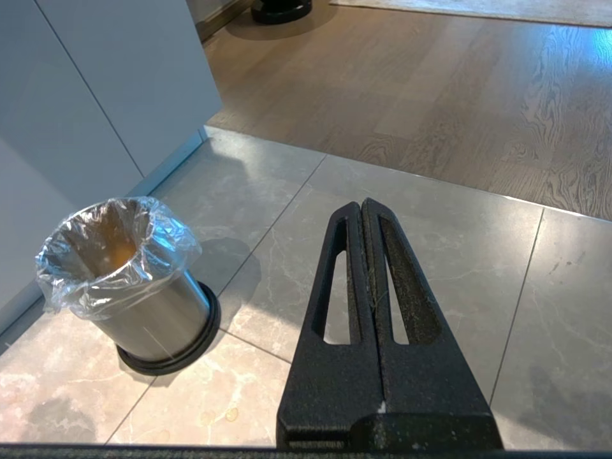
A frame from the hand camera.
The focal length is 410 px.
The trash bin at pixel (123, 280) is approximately 9 in in width.
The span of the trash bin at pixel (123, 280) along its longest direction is 14 in.
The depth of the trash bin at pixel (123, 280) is 25 in.
